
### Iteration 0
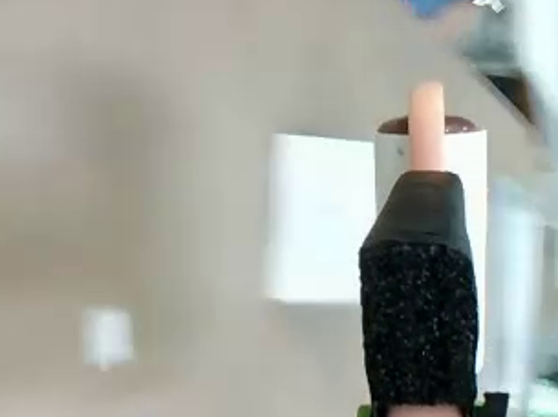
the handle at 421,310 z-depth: 0.102m
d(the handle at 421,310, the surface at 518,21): 1.172m
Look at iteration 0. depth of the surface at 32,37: 0.247m
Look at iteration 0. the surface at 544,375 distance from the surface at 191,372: 2.394m

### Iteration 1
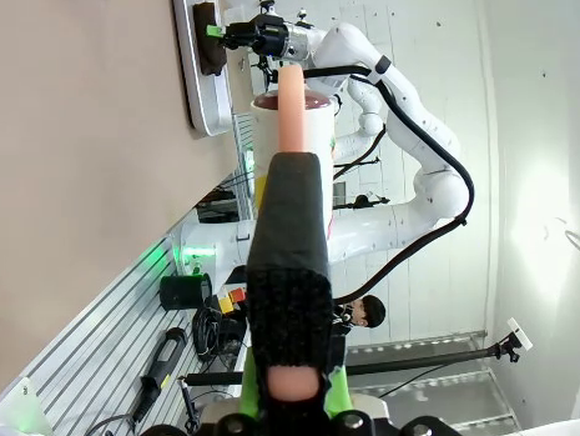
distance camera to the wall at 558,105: 2.693m

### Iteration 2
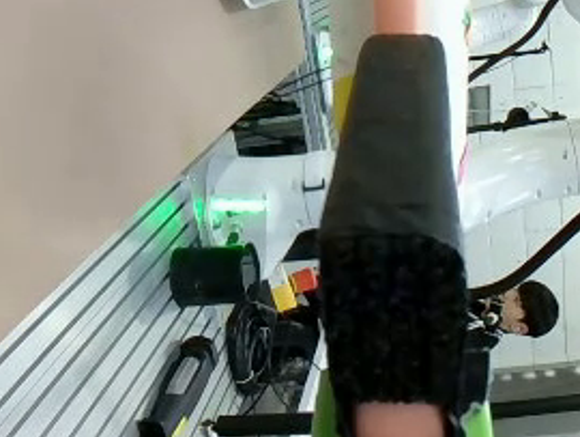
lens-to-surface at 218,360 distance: 1.120m
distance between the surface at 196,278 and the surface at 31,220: 0.578m
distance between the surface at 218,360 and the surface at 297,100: 1.299m

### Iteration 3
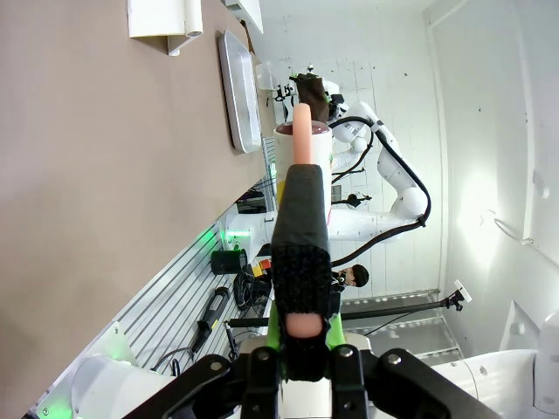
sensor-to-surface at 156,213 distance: 0.432m

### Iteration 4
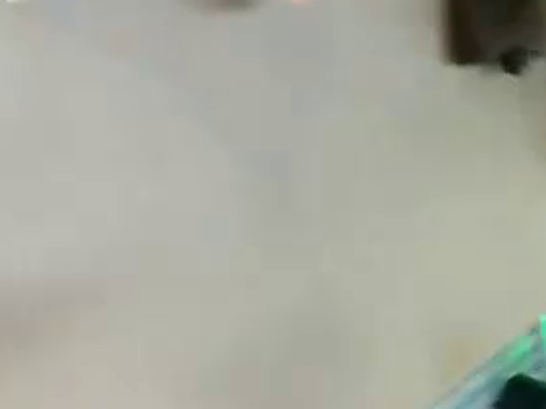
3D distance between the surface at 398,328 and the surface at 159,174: 0.216m
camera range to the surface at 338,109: 0.425m
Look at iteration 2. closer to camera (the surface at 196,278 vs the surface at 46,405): the surface at 46,405
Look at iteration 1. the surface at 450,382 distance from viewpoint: 3.908m
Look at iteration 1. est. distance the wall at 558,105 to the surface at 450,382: 2.631m
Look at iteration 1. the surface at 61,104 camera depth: 0.389m
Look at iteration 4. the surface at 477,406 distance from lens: 0.793m
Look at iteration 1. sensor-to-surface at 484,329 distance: 4.361m
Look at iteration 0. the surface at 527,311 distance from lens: 1.082m
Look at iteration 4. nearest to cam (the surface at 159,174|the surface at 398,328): the surface at 159,174
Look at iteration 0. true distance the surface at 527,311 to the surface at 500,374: 0.195m
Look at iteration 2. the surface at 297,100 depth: 2.288m
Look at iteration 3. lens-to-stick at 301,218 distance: 0.109m
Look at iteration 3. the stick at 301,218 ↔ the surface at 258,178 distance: 1.028m
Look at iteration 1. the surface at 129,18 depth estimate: 0.558m
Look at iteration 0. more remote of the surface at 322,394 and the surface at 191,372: the surface at 322,394
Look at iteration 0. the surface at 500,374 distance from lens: 0.930m
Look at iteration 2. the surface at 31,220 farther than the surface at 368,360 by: 0.327m
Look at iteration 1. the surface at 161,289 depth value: 0.962m
